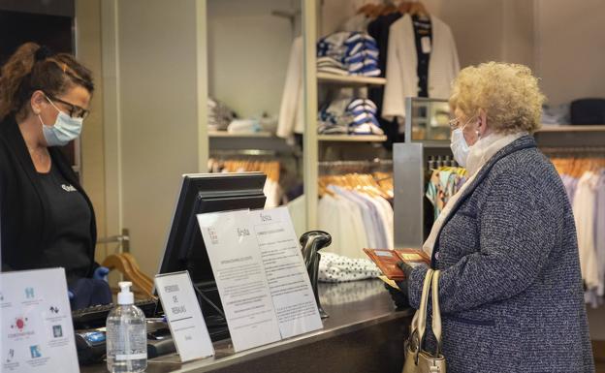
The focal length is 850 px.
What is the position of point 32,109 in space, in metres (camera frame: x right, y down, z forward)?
(-1.11, -0.32, 3.49)

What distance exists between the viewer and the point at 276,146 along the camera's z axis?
5164mm

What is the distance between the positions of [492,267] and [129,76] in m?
2.68

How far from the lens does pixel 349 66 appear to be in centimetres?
578

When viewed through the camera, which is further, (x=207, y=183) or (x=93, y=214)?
(x=93, y=214)

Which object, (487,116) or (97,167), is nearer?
(487,116)

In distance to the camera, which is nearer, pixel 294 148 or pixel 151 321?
pixel 151 321

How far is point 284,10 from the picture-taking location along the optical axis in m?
5.07

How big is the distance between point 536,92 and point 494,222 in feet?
1.79

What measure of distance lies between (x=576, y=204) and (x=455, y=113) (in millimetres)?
3346

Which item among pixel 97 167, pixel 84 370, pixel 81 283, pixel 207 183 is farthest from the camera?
pixel 97 167

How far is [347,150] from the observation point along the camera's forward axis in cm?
585

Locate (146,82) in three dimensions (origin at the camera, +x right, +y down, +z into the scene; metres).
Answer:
(-0.83, -0.55, 4.51)

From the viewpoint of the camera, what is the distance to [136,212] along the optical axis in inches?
183

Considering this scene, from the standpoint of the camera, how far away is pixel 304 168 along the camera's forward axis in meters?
5.15

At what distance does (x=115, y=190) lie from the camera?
15.2 feet

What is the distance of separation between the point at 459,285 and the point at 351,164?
10.3 feet

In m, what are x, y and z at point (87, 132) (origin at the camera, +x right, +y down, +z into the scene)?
(-1.14, -0.29, 4.52)

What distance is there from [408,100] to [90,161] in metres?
1.82

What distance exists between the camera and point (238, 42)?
485cm

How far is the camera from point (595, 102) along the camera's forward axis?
20.3ft

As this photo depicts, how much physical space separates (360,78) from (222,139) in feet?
4.69

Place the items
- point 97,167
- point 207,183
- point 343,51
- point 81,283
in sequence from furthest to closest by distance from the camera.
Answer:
point 343,51, point 97,167, point 81,283, point 207,183
